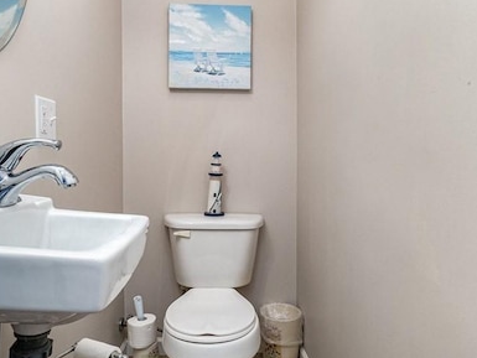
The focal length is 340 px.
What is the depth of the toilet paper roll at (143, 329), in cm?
140.3
